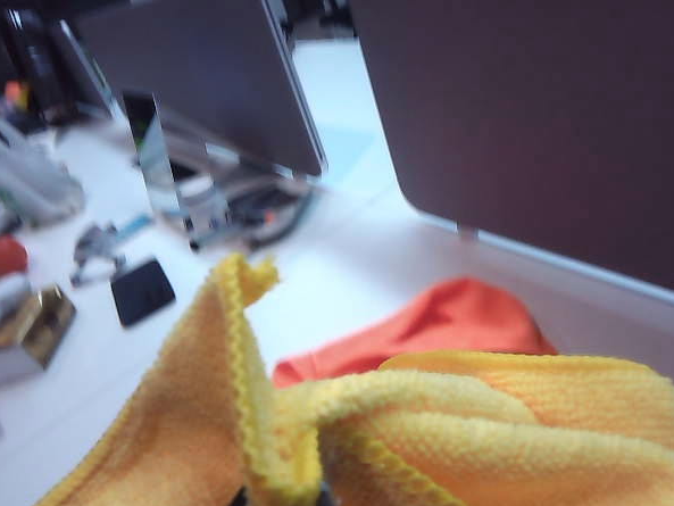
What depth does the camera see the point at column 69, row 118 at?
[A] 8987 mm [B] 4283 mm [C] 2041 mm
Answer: C
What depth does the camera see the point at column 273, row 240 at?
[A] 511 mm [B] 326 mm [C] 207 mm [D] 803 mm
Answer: D
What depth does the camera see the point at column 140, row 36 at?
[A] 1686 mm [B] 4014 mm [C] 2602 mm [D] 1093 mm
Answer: D
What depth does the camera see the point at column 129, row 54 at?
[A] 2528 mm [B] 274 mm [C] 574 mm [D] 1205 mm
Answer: D
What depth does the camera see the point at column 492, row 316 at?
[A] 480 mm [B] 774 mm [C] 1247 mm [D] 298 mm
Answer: A
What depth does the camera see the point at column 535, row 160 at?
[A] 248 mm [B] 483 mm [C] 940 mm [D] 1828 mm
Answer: B
